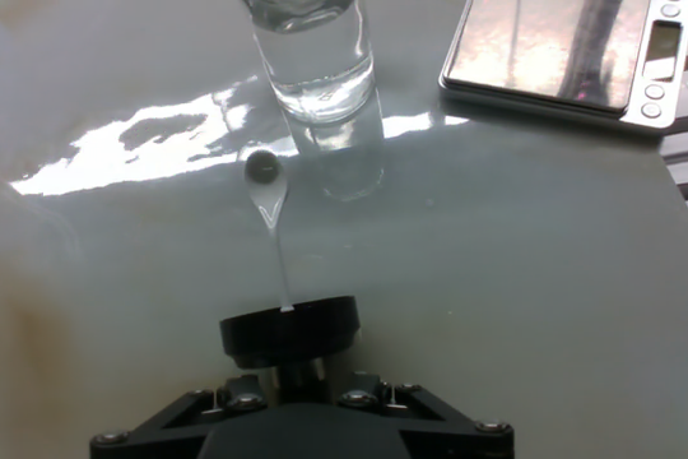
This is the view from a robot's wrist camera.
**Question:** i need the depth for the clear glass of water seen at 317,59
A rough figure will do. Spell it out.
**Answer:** three hundred eleven millimetres

